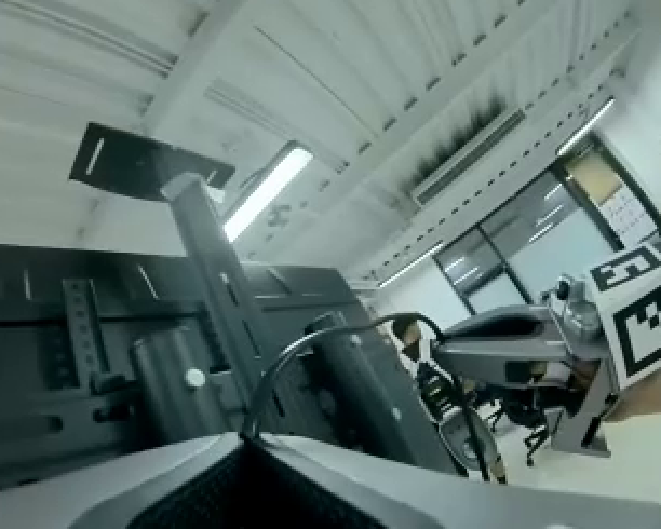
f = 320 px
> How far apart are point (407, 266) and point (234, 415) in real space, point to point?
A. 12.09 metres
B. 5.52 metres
B.
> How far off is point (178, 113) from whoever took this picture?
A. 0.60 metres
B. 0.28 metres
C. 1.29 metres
C.
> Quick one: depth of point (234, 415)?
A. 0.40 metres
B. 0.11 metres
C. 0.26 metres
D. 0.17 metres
C.
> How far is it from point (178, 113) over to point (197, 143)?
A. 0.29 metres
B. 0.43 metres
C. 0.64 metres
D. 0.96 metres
B.
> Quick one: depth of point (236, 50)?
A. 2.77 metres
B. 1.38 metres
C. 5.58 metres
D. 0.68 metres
B.
